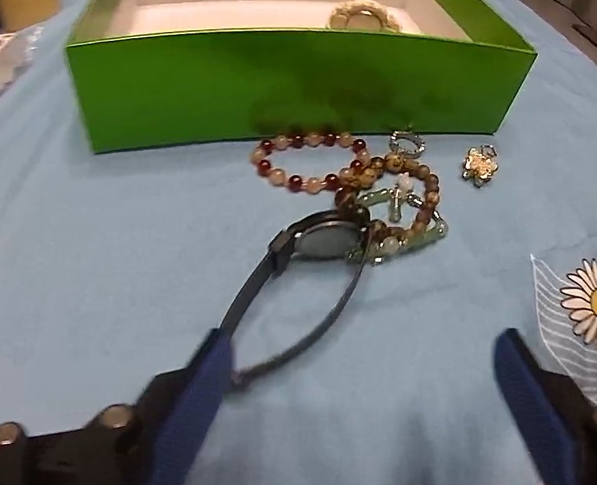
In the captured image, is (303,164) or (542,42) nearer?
(303,164)

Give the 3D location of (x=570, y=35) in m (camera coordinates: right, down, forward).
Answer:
(1.340, -1.054, 1.592)

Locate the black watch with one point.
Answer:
(307, 269)

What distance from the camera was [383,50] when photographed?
0.20 meters

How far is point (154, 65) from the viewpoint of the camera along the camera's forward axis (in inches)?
7.30

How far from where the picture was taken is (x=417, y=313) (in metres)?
0.19

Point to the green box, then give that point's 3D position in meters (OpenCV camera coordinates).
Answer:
(294, 89), at (-0.004, -0.082, 0.216)

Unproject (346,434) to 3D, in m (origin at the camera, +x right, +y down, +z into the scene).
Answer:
(0.017, 0.076, 0.153)

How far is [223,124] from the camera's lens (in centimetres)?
22.7

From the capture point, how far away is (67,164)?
217 mm

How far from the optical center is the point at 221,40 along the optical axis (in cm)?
18.2

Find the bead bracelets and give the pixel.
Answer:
(354, 186)

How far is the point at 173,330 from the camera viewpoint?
17.2cm

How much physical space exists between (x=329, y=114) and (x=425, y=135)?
7.2 centimetres

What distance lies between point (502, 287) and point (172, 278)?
16.4cm

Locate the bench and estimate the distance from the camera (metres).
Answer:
(89, 269), 0.183 metres

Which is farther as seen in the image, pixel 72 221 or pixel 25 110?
pixel 25 110

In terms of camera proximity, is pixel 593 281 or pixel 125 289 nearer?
pixel 125 289

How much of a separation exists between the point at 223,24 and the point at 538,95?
0.943 ft

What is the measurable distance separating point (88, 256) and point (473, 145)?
24.6 centimetres

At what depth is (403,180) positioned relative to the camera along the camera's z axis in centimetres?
23.1
